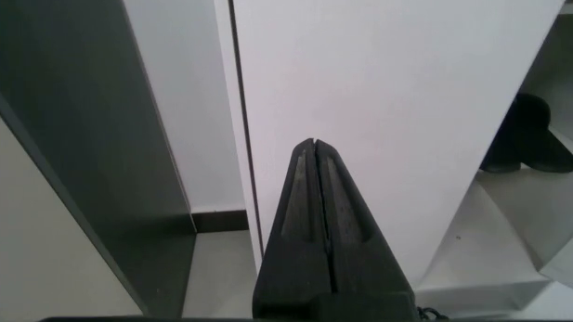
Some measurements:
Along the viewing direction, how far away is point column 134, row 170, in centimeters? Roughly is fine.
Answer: Around 45 cm
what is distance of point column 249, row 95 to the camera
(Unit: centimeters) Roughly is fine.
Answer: Around 24 cm
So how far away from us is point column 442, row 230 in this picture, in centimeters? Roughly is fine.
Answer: Around 39 cm
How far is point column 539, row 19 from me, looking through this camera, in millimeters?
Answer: Around 227 mm
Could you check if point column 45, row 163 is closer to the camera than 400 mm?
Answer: Yes
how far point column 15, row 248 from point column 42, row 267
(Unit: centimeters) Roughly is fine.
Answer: Around 4 cm
